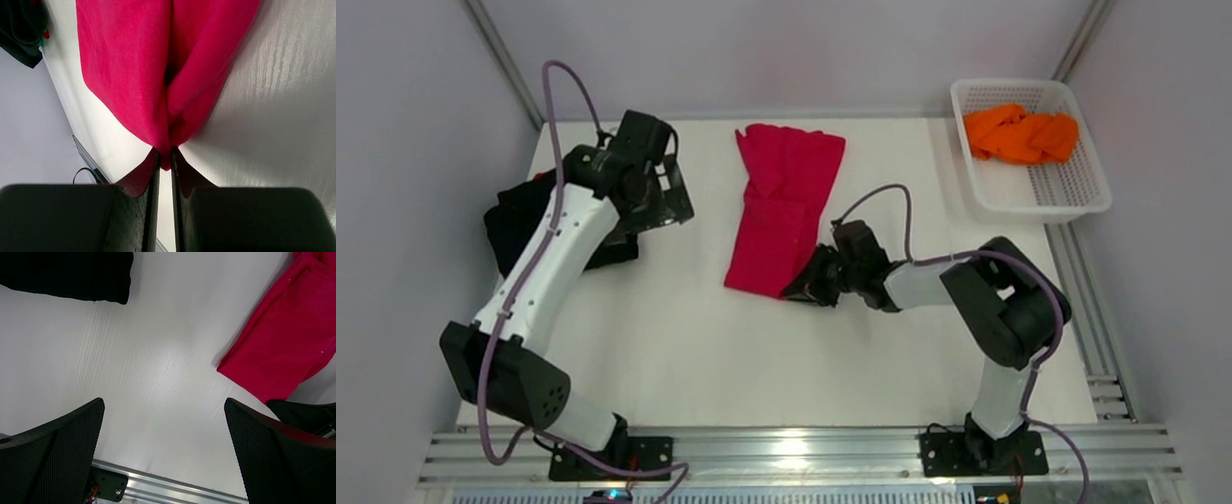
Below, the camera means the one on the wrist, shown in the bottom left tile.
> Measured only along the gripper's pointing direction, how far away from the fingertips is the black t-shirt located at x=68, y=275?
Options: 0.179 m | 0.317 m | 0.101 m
0.179 m
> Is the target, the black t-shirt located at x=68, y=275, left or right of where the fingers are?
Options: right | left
left
